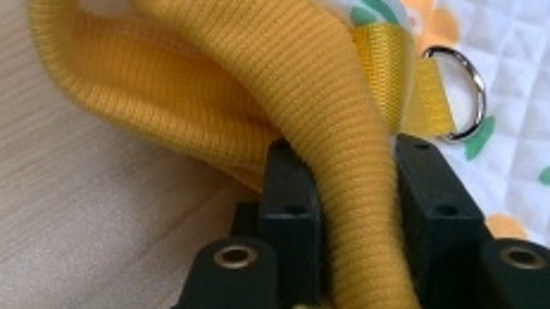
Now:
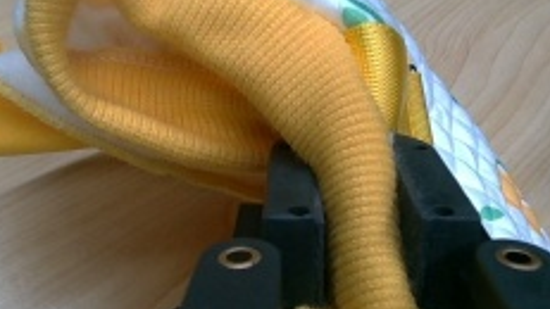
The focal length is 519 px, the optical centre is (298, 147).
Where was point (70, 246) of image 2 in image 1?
[3, 179]
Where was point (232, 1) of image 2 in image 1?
moved
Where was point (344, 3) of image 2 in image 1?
moved
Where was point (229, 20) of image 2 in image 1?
moved
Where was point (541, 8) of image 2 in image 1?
out of view
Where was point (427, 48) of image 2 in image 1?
out of view
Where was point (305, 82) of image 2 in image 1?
moved
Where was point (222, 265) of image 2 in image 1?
on the gripper
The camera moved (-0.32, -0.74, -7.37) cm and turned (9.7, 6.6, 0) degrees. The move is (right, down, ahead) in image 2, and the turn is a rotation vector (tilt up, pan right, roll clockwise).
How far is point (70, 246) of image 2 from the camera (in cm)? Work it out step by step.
Match in image 1: (3, 179)
Lens distortion: small
Without the rotation = (3, 179) rotated by (-9.7, -6.6, 0) degrees = (-92, 275)
Parallax in x = -92 - 70 = -162 px
Pixels from centre = -92 - 298 = -390 px
Depth = (focal length * move right - pixels from centre * move ahead) / parallax = (519 * (-0.32) - (-390) * (-7.37)) / (-162) = (-166.08 - 2874.3) / (-162) = -3040.38 / (-162) = 18.8 cm
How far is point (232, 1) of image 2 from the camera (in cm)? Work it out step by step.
Match in image 1: it moved, so can't triangulate
Depth by eye ≈ 8.9 cm
